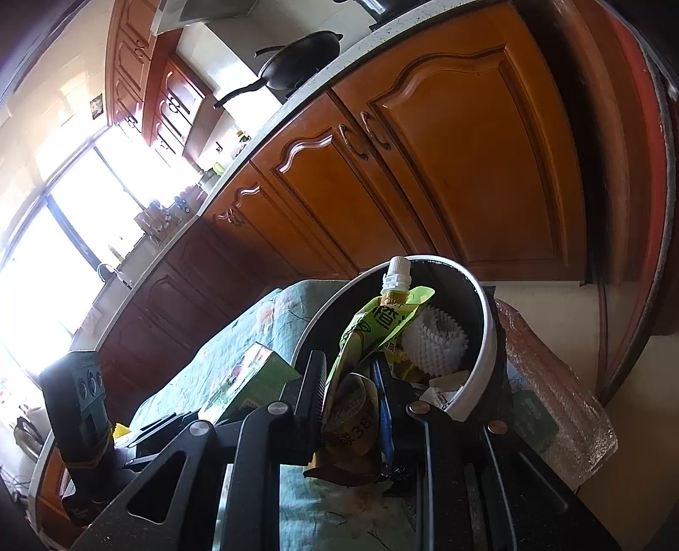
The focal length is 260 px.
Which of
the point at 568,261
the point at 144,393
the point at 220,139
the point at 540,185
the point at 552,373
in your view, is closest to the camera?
the point at 552,373

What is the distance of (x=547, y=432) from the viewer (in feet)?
0.751

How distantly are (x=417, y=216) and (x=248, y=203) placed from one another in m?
0.729

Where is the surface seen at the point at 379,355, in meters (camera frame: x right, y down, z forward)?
(0.016, 0.031, 0.122)

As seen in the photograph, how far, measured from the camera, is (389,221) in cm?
73.3

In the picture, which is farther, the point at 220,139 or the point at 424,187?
the point at 220,139

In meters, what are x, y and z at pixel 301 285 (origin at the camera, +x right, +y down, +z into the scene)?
(-0.074, -0.009, 0.450)

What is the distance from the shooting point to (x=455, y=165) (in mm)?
485

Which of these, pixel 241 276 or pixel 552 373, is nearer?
pixel 552 373

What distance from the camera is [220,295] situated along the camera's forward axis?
1.562 meters

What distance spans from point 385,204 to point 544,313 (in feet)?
1.756

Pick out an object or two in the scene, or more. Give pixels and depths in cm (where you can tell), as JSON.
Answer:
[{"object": "bin", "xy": [488, 335], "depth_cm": 15.0}, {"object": "carton", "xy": [251, 377]}, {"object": "pouch", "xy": [374, 335], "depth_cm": 13.5}]

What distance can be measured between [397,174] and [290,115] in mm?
325

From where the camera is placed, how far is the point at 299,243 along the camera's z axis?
1.096 metres

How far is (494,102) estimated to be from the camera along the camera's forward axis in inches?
12.71

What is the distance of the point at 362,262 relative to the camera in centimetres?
97.8

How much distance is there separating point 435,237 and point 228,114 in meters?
1.569

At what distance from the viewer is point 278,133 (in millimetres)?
635
